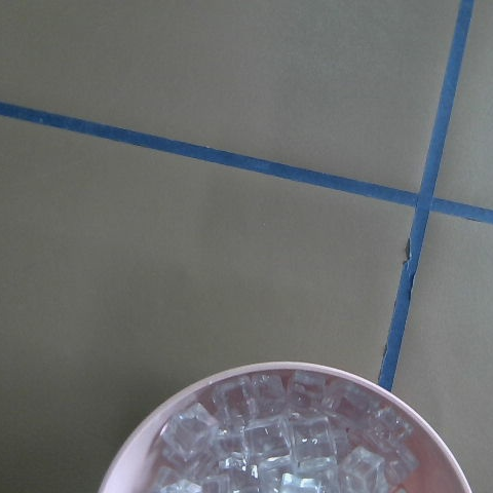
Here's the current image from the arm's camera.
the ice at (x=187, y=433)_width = 3.5 cm
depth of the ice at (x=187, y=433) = 28.0 cm
